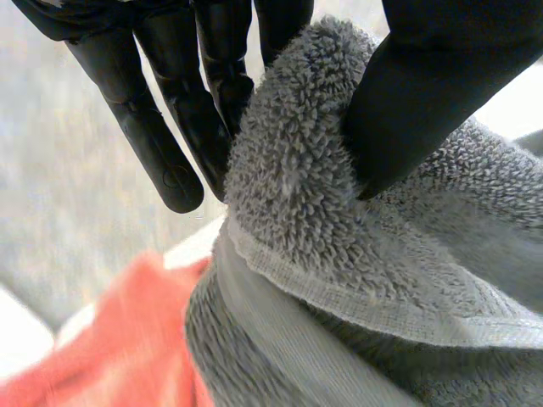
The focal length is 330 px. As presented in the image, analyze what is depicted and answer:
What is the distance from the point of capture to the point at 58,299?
0.62 m

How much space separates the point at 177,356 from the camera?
29.4 centimetres

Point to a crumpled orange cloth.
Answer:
(93, 365)

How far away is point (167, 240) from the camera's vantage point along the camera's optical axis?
0.67 metres

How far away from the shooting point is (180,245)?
67.9cm

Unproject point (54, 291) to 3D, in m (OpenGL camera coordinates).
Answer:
(-0.405, -0.158, -0.615)

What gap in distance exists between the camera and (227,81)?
135mm

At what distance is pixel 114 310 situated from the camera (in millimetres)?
391

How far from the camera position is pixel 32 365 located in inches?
13.34

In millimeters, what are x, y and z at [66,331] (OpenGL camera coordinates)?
(-391, -240, -628)

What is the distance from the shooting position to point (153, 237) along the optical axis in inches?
26.02
